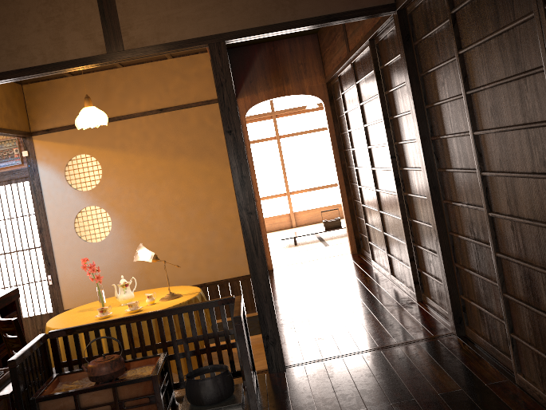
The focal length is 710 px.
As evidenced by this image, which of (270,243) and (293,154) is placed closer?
(270,243)

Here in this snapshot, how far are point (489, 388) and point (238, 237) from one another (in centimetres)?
497

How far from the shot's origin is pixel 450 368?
3776 millimetres

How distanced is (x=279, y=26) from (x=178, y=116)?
13.2 feet

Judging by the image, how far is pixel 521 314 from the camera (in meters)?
3.19

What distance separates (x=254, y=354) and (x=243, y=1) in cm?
342

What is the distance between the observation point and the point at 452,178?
3.99 m

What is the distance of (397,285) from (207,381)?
8.80 feet

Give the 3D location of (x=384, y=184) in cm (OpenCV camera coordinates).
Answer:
(93, -17, 585)

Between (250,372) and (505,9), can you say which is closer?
(505,9)

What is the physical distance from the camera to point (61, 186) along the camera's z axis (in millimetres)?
8046

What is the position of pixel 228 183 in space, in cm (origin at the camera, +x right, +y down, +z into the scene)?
(-51, -25, 811)

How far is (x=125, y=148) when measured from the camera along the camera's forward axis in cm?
804

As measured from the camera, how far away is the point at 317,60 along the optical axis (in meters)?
8.06

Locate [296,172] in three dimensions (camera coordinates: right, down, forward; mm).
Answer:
(561, -762, 16567)

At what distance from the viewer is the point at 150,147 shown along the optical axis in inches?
317

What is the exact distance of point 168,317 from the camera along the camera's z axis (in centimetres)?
423

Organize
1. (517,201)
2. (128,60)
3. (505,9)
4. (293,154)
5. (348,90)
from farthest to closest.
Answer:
1. (293,154)
2. (348,90)
3. (128,60)
4. (517,201)
5. (505,9)

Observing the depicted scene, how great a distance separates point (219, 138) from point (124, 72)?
51.7 inches

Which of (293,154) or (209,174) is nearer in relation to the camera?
(209,174)

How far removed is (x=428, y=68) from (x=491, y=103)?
1072 mm

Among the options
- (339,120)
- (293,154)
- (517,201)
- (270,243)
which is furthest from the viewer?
(293,154)

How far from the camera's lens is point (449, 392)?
136 inches
